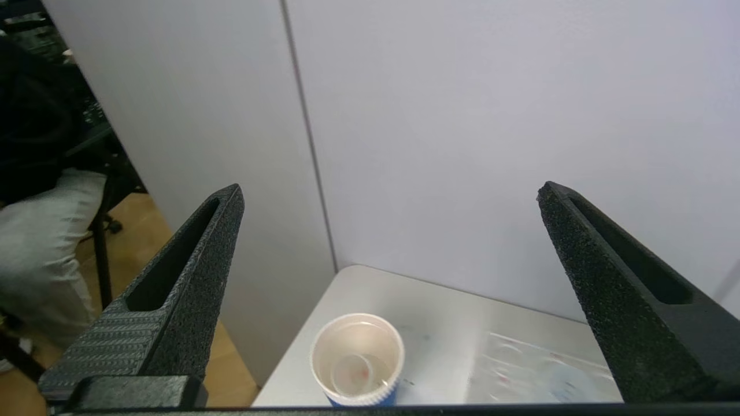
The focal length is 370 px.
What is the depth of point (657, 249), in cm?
34.4
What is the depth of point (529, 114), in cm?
32.4
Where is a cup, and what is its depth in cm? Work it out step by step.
Pixel: (358, 353)
Edge pixels: (310, 360), (404, 359)
Size in pixels = √((404 − 310)² + (360 − 359)²) = 94 px
Actual size ≈ 8.5 cm
Depth = focal length × actual size / size in pixels = 370 × 8.5 / 94 = 33.5 cm
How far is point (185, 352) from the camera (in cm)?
7.8
